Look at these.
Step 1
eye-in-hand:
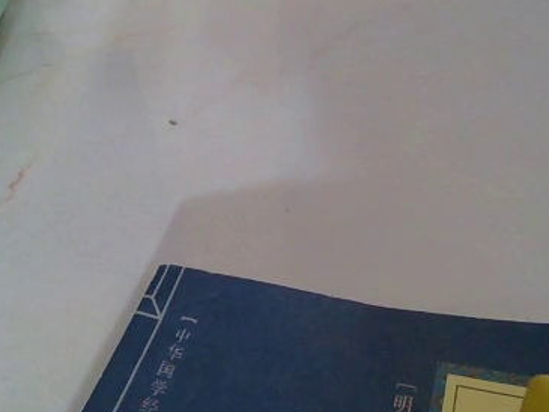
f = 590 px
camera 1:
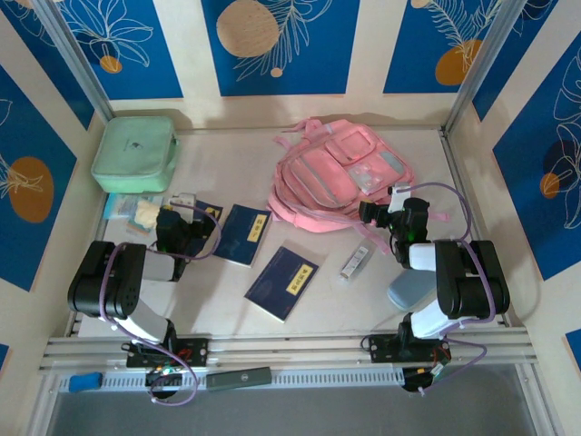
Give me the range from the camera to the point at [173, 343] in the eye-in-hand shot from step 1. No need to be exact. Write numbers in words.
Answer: Sixteen centimetres.
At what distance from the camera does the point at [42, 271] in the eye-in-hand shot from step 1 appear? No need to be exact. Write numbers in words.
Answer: Nineteen centimetres.
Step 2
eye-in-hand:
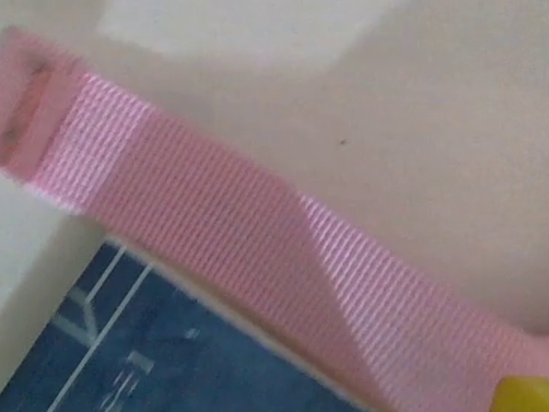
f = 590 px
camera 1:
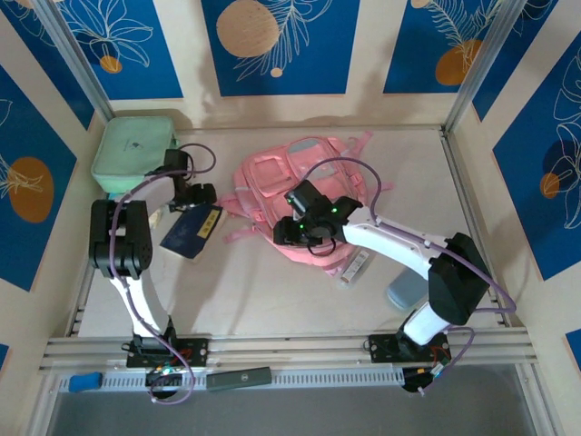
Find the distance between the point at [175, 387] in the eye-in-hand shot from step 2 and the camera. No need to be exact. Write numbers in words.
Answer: Ten centimetres.
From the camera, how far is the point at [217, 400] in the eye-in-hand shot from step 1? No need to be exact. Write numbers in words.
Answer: Fifteen centimetres.
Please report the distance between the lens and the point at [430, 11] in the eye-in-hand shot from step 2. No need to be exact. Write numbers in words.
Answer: Twelve centimetres.
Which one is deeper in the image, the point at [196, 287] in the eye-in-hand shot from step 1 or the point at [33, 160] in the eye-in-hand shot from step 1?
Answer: The point at [33, 160] in the eye-in-hand shot from step 1.
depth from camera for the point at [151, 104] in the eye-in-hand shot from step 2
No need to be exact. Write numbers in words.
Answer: Eleven centimetres.
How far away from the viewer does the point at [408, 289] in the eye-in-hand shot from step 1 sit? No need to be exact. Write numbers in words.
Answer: Eighteen centimetres.
